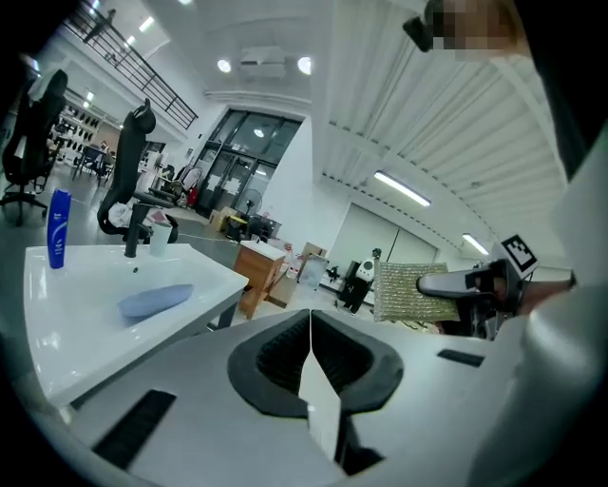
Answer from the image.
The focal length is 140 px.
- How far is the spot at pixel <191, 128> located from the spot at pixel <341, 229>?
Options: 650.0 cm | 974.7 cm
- 650.0 cm
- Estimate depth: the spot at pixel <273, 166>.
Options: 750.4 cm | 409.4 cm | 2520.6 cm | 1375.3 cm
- 409.4 cm
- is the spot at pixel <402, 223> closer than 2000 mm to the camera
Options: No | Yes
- No
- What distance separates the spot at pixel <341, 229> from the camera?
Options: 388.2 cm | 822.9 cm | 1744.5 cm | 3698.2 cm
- 388.2 cm
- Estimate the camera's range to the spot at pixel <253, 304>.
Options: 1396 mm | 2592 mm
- 1396 mm
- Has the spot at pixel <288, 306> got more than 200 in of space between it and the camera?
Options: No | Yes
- No
